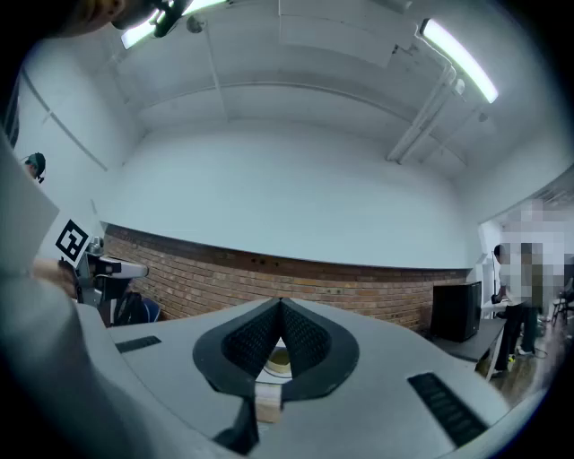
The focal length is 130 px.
**How far is pixel (257,174) away from pixel (294,316), in meters? Answer in JSON.**
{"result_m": 1.31}

**Tell me the distance from the viewpoint to pixel (306,169). Answer in meters. Answer in JSON.**
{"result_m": 1.29}

**Can you tell how far pixel (294,316) is from the camera, in meters? Answer in JSON.**
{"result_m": 0.09}

**Need to know if pixel (218,203) is further from the camera than pixel (386,118). Answer in JSON.**
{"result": false}

**I want to know how far pixel (218,203) is from pixel (306,169). Answer in meters. Answer in JSON.**
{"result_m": 0.89}

**Could you tell me how far apart pixel (386,118) and pixel (343,124) really are, in meters? Answer in JSON.**
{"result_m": 0.61}

